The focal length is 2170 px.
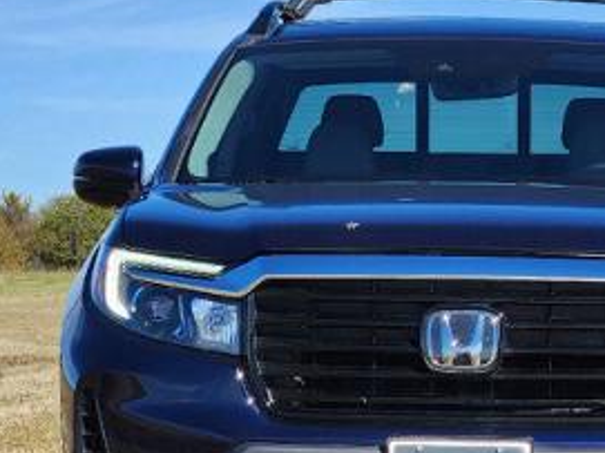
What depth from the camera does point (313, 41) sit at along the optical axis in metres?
7.41

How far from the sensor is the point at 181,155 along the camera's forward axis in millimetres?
6946

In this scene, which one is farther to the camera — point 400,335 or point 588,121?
point 588,121

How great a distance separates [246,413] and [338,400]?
0.24 meters

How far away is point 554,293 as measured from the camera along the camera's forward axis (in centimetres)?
558

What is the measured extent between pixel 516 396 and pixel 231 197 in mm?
1185

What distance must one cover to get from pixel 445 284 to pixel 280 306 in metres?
0.43

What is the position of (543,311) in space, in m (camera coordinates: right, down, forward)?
(0.62, 0.22, 5.59)

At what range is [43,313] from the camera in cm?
4185

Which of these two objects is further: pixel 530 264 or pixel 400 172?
pixel 400 172

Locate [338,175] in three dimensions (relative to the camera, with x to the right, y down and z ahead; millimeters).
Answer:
(112, -160, 6781)

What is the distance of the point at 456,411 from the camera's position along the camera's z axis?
217 inches

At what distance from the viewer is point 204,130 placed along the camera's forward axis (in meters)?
7.14

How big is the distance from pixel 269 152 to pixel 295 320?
5.11ft

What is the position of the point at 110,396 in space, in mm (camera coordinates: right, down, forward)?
(-506, 447, 5738)

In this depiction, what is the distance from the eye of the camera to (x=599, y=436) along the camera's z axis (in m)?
5.43

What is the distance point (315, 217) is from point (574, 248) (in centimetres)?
71

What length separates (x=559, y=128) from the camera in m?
7.09

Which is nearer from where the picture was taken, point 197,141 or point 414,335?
point 414,335

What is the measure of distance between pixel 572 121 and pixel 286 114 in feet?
3.13

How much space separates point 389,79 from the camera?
7284 mm
